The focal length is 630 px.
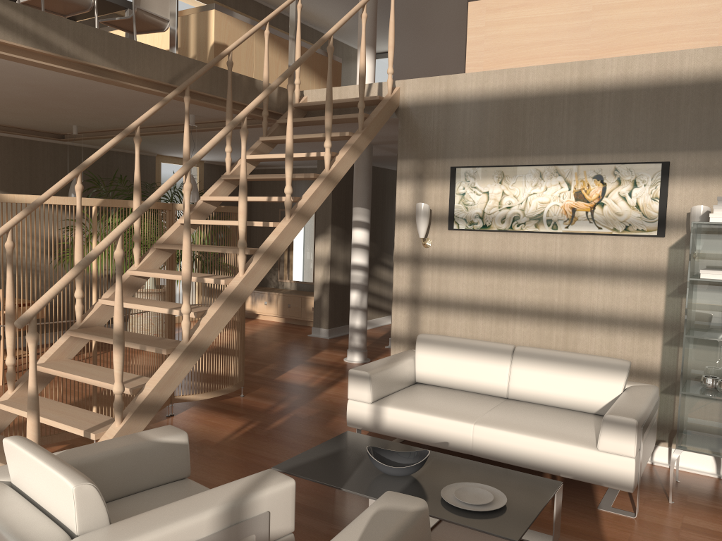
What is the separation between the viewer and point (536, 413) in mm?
3850

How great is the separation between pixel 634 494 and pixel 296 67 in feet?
10.8

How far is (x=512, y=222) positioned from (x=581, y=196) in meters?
0.52

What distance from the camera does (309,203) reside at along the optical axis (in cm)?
413

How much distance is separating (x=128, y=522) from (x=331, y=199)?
6.49 metres

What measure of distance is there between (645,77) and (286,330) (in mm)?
5922

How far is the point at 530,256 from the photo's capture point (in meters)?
4.56

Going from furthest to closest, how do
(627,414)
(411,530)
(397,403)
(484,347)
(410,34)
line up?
(410,34)
(484,347)
(397,403)
(627,414)
(411,530)

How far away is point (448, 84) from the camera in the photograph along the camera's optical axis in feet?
15.9

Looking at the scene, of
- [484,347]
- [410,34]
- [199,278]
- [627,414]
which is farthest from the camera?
[410,34]

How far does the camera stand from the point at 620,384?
3.83m

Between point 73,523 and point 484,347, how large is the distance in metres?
2.99

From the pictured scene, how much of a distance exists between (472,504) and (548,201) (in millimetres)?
2431

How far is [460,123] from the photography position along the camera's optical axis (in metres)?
4.80

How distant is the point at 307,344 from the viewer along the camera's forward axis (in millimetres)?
7878

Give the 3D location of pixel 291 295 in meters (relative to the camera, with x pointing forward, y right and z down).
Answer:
(9.26, -1.03, 0.37)

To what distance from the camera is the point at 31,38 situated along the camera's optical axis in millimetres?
3565

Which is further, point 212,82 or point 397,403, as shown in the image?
point 212,82

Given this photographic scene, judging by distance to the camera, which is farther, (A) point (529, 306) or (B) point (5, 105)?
(B) point (5, 105)

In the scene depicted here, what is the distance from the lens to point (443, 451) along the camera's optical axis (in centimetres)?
427

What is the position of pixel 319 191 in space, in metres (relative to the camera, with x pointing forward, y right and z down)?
(4.21, -0.28, -0.53)

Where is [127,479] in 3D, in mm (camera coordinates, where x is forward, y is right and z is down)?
(2567, -957, 858)

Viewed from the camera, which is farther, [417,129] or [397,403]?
[417,129]
